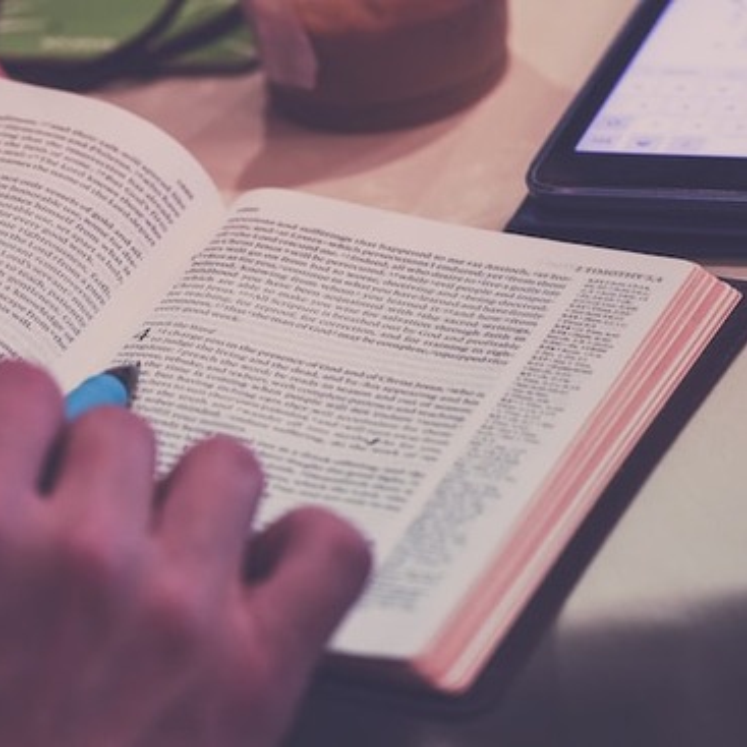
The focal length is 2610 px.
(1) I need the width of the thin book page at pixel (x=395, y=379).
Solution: Side to side, the width of the thin book page at pixel (x=395, y=379) is about 124mm.
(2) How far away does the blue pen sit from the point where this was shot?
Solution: The z-distance from the camera to the blue pen is 641mm.
